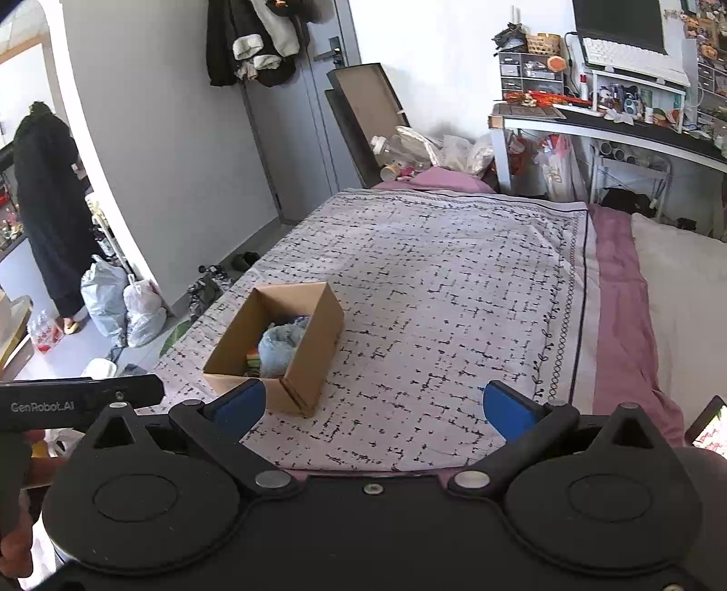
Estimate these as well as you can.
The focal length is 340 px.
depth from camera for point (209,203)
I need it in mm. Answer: 1602 mm
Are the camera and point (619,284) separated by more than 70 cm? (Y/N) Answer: N
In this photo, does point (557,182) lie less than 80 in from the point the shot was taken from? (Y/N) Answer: Y
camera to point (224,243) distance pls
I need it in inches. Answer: 68.7 in
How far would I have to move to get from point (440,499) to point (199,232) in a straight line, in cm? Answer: 183.2 cm
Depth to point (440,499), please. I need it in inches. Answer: 2.0 in
